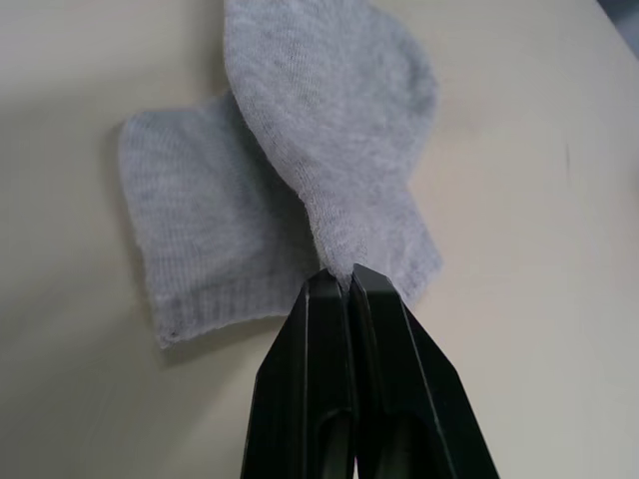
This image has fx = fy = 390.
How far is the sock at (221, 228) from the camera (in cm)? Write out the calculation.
Physical size: about 6.7 cm
Endpoints: (194, 107), (242, 320)
Size in the image = sqrt((242 - 194)^2 + (320 - 107)^2) = 218 px
Distance from the camera = focal length * physical size / size in the image = 390 * 6.7 / 218 = 12.0 cm
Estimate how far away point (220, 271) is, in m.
0.11
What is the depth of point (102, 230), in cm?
9.7
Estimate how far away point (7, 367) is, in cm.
8.1
